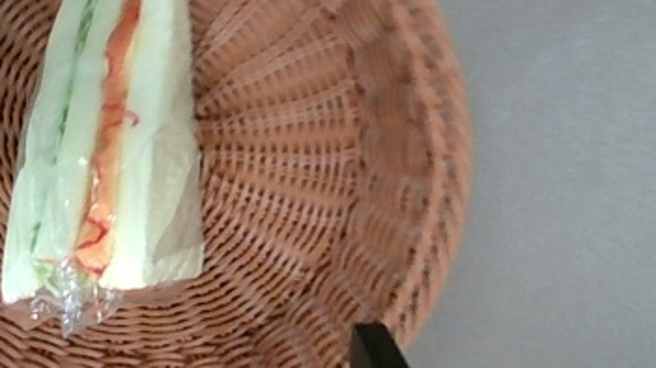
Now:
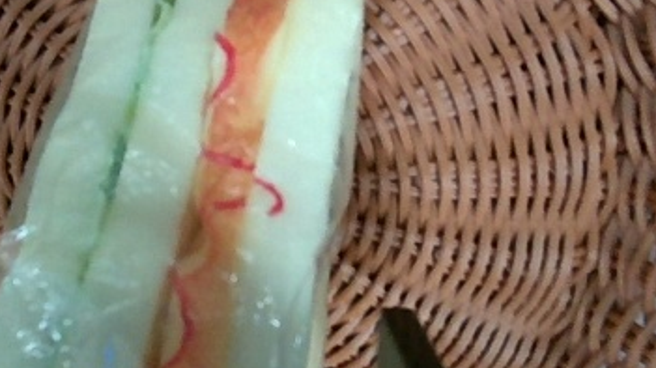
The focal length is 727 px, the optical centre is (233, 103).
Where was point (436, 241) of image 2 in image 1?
[261, 154]
